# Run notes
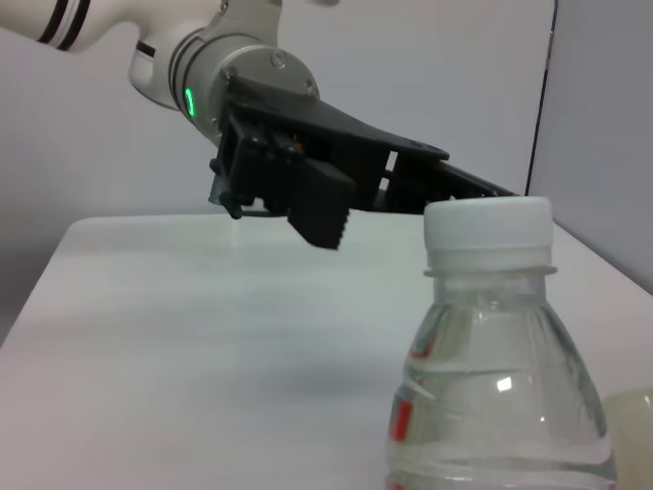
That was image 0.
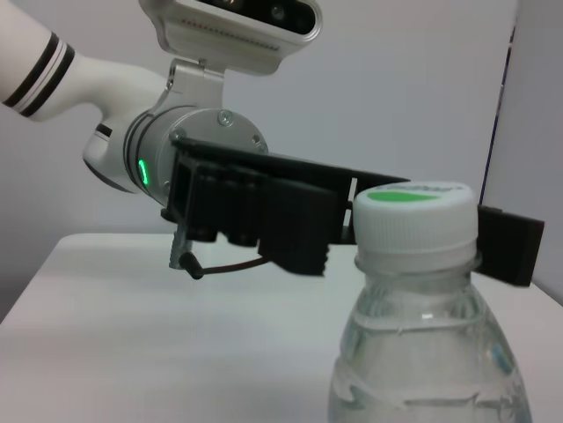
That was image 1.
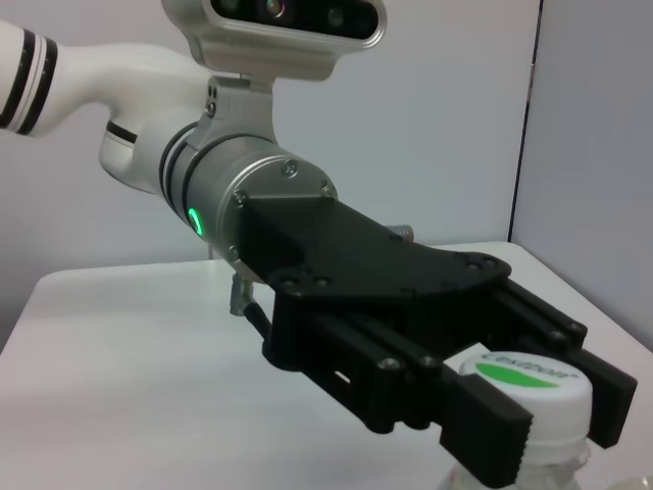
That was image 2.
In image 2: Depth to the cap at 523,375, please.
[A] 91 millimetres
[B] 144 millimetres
[B] 144 millimetres
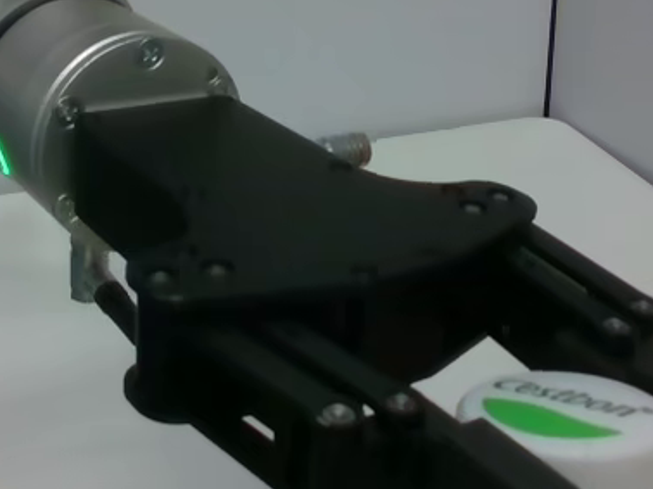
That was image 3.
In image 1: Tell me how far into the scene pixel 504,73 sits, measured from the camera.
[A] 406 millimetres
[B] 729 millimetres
[B] 729 millimetres
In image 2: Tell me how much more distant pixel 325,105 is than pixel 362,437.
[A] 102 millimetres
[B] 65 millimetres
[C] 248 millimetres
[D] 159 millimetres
[C] 248 millimetres
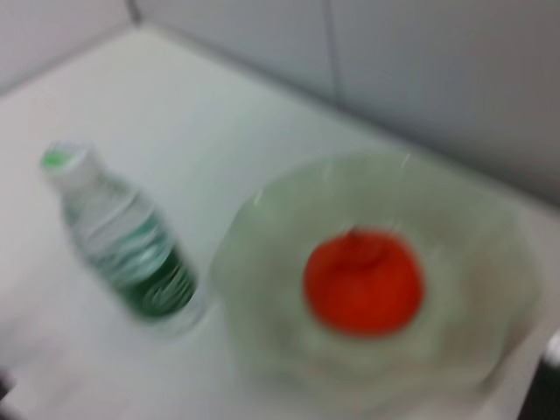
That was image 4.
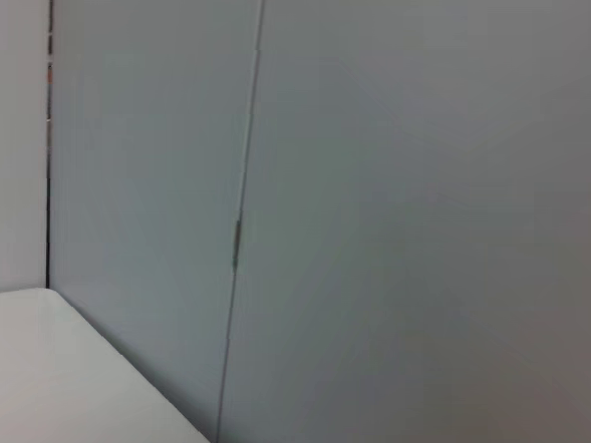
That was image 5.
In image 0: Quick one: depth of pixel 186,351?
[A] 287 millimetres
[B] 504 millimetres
[B] 504 millimetres
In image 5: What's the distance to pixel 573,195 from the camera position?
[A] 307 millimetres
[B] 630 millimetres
[A] 307 millimetres
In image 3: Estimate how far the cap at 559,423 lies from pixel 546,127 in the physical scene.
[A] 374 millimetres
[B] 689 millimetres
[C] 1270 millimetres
[B] 689 millimetres
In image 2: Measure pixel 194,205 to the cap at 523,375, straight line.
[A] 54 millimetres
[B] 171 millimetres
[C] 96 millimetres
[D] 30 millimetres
[B] 171 millimetres
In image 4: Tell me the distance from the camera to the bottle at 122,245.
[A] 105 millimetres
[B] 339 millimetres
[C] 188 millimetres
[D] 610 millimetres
[B] 339 millimetres
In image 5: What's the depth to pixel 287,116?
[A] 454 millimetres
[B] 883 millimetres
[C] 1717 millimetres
[A] 454 millimetres
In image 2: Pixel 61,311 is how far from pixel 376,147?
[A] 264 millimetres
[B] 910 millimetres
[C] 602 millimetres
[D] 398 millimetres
[D] 398 millimetres
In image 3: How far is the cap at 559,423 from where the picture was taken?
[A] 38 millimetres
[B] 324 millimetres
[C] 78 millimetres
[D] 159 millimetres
[D] 159 millimetres
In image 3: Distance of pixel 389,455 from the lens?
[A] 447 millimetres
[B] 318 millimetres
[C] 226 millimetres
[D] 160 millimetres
[D] 160 millimetres
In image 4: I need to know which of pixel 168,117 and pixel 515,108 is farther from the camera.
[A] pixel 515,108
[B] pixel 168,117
[B] pixel 168,117
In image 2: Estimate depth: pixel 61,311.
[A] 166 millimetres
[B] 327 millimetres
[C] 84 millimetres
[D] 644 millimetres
[D] 644 millimetres
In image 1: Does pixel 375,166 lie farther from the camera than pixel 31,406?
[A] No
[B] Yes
[B] Yes
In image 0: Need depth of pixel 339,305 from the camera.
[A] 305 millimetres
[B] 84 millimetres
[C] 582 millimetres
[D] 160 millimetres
[C] 582 millimetres
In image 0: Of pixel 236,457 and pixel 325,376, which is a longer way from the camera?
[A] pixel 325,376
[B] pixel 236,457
[A] pixel 325,376
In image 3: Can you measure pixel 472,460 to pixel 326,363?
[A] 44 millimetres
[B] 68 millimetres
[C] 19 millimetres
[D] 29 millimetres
[D] 29 millimetres
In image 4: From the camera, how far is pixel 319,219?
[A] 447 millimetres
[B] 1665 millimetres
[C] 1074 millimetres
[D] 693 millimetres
[A] 447 millimetres
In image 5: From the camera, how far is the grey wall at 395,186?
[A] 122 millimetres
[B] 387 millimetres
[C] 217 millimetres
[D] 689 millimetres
[B] 387 millimetres
